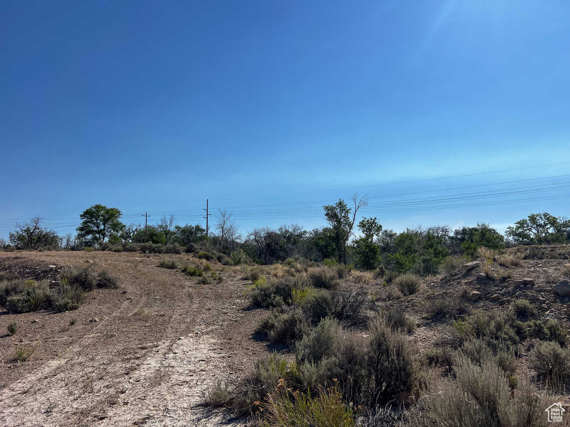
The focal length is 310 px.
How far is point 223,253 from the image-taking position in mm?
34094

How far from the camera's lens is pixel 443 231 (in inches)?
2477

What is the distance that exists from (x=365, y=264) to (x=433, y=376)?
81.7 feet

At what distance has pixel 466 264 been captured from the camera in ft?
36.8

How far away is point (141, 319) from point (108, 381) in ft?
15.4

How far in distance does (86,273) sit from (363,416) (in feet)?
42.7

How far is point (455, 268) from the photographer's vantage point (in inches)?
468

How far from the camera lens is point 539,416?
252cm

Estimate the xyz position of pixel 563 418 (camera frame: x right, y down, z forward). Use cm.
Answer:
(243, 179, 271)

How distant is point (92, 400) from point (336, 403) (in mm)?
3560

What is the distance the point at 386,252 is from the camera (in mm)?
40938

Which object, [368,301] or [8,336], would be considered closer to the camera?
[8,336]

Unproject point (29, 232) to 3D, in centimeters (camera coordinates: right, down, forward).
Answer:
(-3905, 293, 4747)

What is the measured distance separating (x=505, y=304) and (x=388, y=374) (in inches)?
214

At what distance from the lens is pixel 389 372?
4.11 metres

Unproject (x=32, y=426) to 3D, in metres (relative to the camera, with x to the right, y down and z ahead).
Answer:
(-3.10, 2.61, 3.82)

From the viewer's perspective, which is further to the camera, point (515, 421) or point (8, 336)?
point (8, 336)

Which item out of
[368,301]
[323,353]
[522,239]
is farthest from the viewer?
[522,239]

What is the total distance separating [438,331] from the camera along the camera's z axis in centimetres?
698

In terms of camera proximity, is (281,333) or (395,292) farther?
(395,292)

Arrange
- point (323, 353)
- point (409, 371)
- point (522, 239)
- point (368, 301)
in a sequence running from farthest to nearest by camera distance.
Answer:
point (522, 239), point (368, 301), point (323, 353), point (409, 371)

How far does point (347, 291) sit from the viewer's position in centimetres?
1081

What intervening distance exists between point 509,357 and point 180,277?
1773 cm
